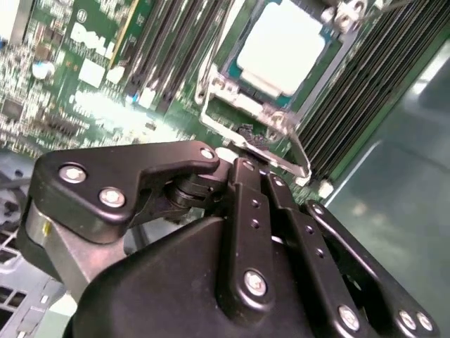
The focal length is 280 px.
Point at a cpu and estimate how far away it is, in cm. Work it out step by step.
Position in the image: (281, 51)
Edges: (251, 30), (310, 70)
Size in pixels = √((310 − 251)² + (70 − 30)²) = 71 px
Actual size ≈ 4.3 cm
Depth = focal length × actual size ÷ size in pixels = 280 × 4.3 ÷ 71 = 17.0 cm
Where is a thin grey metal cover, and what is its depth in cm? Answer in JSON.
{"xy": [205, 105], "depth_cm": 18.1}
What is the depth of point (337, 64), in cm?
17.8
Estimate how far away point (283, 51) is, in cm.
16.6
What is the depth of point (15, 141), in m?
0.186
